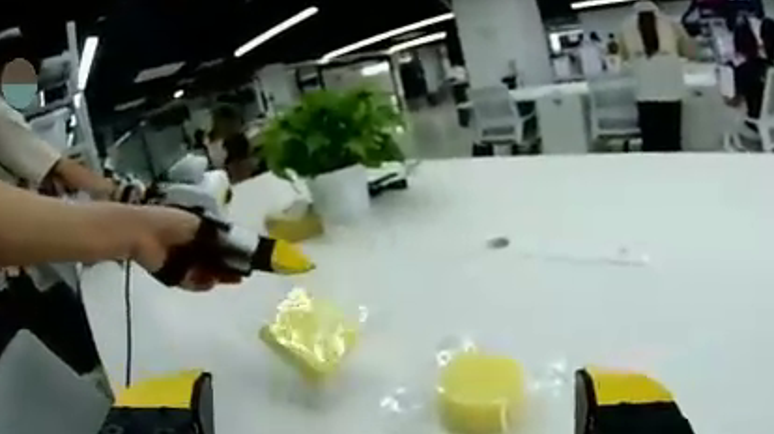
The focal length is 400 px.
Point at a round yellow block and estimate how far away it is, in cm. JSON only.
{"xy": [483, 388], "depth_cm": 29.9}
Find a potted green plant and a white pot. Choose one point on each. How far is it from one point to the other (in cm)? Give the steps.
Potted green plant: pixel (337, 133), depth ≈ 86.7 cm
White pot: pixel (341, 199), depth ≈ 91.4 cm
Offset across the image ≈ 14.5 cm
Depth offset = 91.4 - 86.7 = 4.7 cm
Distance = √(offset across the image² + depth offset²) = √(14.5² + 4.7²) = 15.2 cm
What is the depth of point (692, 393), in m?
0.241
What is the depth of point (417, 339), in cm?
44.9
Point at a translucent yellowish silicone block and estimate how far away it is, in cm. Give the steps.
Pixel: (311, 335)
Edges: (279, 307), (343, 359)
Apparent span = √((343 - 279)² + (359 - 307)²) = 82 px
Physical span ≈ 8.5 cm
Distance from the camera = focal length · physical span / apparent span = 400 · 8.5 / 82 = 41.5 cm
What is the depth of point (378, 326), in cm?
49.2
